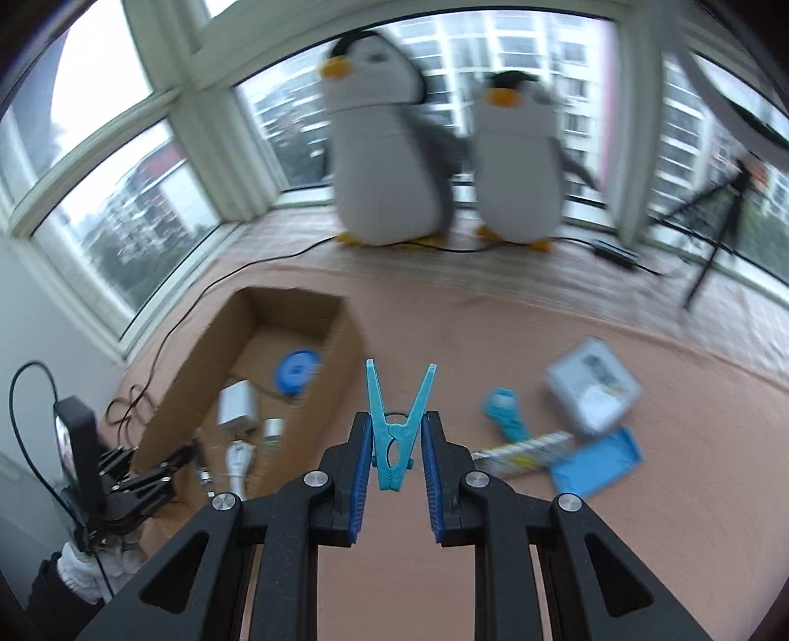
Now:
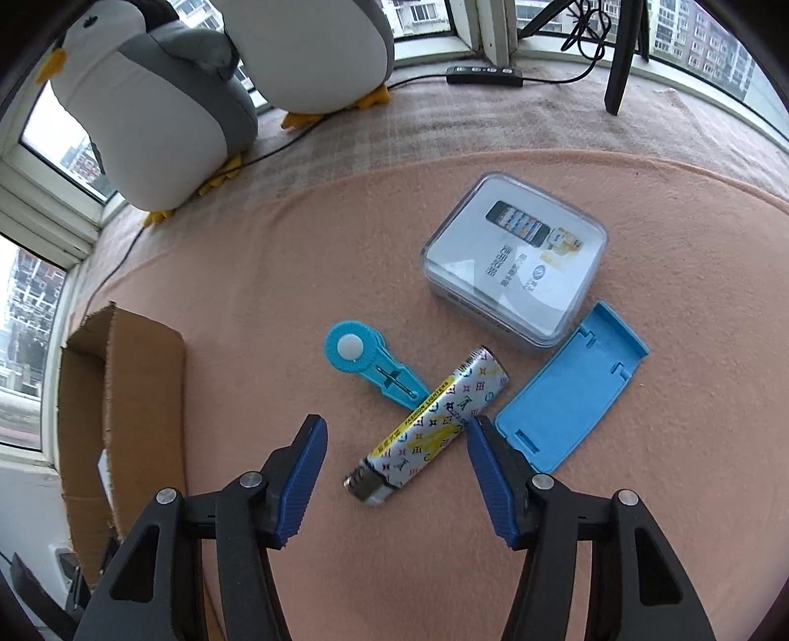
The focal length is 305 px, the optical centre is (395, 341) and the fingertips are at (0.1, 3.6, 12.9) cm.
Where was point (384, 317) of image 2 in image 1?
[516, 392]
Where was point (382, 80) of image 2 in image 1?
[550, 230]
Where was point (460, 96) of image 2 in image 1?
[594, 266]
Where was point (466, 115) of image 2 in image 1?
[593, 285]
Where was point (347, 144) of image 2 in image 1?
[517, 273]
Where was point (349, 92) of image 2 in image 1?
[529, 233]
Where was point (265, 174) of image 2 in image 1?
[452, 264]
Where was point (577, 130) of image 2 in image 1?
[656, 317]
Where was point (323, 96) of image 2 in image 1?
[512, 227]
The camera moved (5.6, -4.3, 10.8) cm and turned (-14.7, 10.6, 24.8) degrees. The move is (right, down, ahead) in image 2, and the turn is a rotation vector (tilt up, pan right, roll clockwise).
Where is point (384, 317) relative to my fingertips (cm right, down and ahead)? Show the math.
Match in image 1: (516, 392)
Lens distortion: too large to triangulate
Depth by eye ≈ 15.1 cm
Right of the camera = (x - centre x) × depth / focal length = (384 - 395) × 15.1 / 305 = -0.5 cm
Down from the camera = (y - centre y) × depth / focal length = (317 - 341) × 15.1 / 305 = -1.2 cm
Offset = (right, down, depth) - fingertips = (-0.5, -1.2, 15.1) - (0.1, 3.6, 12.9) = (-0.6, -4.8, 2.2) cm
Between the fingers? no
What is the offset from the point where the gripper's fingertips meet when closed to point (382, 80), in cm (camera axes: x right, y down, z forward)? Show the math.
Match in image 1: (550, 230)
Lens distortion: too large to triangulate
Depth by eye ≈ 18.7 cm
Right of the camera ≈ -1.2 cm
Down from the camera ≈ -22.2 cm
Offset = (right, down, depth) - fingertips = (-1.2, -22.2, 18.7) - (0.1, 3.6, 12.9) = (-1.3, -25.8, 5.8) cm
Between the fingers? no
